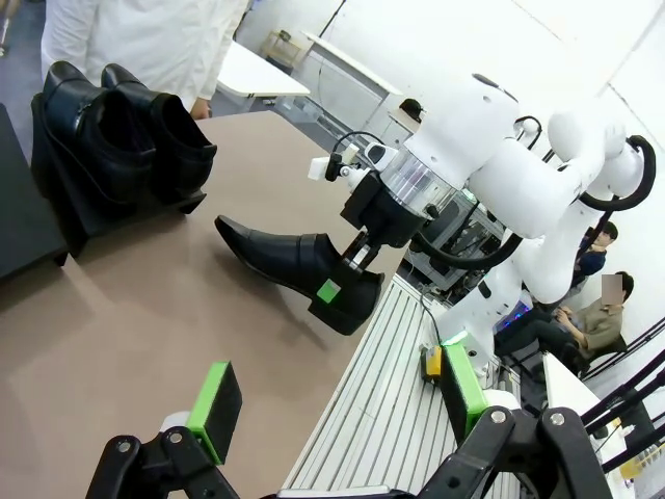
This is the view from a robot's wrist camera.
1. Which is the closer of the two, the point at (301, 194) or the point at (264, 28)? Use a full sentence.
Between the point at (301, 194) and the point at (264, 28), the one that comes first in depth is the point at (301, 194).
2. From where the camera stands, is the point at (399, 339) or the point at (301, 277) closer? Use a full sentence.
Looking at the point at (399, 339) and the point at (301, 277), the camera sits closer to the point at (301, 277).
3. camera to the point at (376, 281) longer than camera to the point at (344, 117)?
No.
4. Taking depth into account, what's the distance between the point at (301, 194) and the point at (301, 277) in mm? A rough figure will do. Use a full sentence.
From the point at (301, 194) to the point at (301, 277) it is 381 mm.
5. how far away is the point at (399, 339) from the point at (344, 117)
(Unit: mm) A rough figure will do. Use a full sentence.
The direct distance between the point at (344, 117) and the point at (399, 339) works out to 3898 mm.
